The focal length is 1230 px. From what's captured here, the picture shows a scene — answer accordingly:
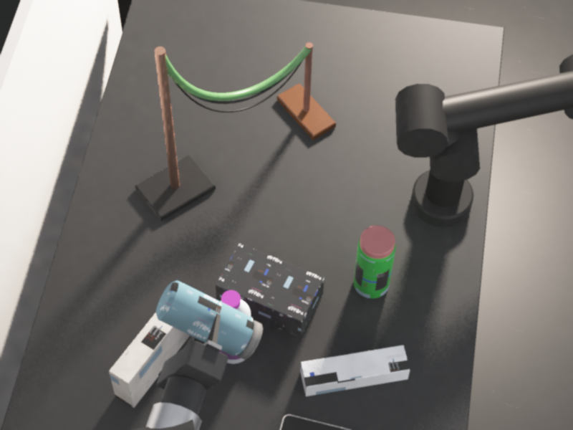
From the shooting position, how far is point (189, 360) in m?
1.734

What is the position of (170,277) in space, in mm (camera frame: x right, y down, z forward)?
(-203, 110, 2155)

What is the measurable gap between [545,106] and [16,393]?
101.3 centimetres

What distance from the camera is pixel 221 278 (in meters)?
2.086

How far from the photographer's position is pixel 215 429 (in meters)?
2.007

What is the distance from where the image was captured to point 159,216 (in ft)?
7.235

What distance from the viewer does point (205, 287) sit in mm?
2146

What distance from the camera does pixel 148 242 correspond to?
2192 mm

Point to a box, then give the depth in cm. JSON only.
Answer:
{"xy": [145, 360], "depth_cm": 196.2}

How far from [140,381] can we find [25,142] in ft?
1.505

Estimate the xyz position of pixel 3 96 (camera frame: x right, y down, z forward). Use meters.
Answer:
(-0.447, -0.187, 1.946)

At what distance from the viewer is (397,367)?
2028 millimetres

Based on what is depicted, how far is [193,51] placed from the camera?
2.423 meters

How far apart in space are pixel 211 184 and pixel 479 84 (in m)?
0.567

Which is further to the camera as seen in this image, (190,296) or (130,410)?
(130,410)

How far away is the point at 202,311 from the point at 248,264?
0.309 meters

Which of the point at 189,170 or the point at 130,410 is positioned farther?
the point at 189,170

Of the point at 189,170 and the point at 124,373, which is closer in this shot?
the point at 124,373
